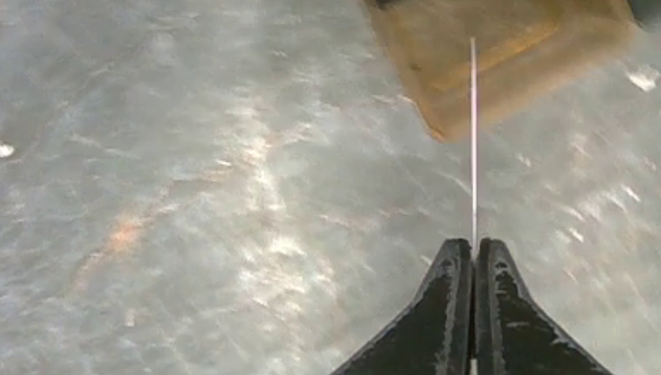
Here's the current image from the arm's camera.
the camera and point (x=309, y=182) less than 20 inches apart? Write 1 for yes and 0 for no. 1
Work out how far point (x=558, y=258) is from the camera's viewpoint. 12.9 inches
How far back from the lens is point (x=528, y=128)? 12.4 inches
Along the viewing direction, how far away is point (x=201, y=113)? 12.6 inches
Depth of point (x=37, y=241) from the viewer? 13.2 inches
Report the point-to-point distance between point (x=309, y=182) and point (x=528, y=128). 3.8 inches
What distance is there between point (x=520, y=95) and point (x=575, y=251)? 3.0 inches
